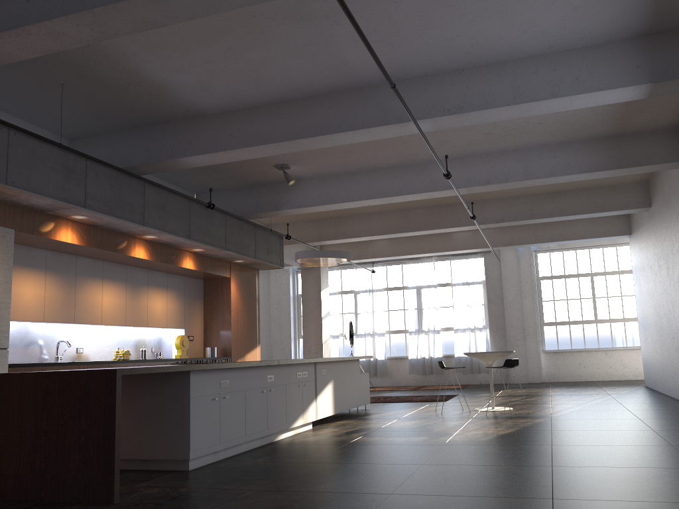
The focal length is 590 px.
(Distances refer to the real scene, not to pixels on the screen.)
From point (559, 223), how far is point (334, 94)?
356 inches

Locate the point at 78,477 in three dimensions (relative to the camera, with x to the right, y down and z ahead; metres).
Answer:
(-2.11, 1.55, 4.33)

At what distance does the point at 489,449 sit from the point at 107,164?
527cm

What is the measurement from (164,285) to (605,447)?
271 inches

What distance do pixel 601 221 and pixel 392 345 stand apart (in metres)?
7.13

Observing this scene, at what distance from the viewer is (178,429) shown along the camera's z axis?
5388 millimetres

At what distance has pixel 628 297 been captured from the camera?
640 inches

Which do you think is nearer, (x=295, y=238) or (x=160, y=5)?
(x=160, y=5)

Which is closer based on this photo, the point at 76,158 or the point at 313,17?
the point at 313,17

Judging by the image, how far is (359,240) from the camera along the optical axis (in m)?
12.9

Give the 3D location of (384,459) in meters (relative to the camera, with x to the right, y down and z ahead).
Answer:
(0.19, 1.81, 5.53)

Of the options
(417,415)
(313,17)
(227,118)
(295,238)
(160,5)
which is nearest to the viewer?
(160,5)

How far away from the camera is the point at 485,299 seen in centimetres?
1725

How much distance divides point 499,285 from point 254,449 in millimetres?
11839

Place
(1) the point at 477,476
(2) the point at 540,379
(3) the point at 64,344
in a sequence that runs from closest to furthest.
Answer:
1. (1) the point at 477,476
2. (3) the point at 64,344
3. (2) the point at 540,379

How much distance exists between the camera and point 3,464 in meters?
4.55

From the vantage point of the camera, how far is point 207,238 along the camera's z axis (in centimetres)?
890

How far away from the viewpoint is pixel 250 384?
6.49 metres

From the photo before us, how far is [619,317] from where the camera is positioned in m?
16.3

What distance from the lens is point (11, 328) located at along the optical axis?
6984mm

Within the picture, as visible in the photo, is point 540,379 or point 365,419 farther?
point 540,379

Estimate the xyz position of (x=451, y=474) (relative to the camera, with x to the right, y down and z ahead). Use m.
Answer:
(0.70, 1.67, 4.72)

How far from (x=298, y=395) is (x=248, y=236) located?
351 cm
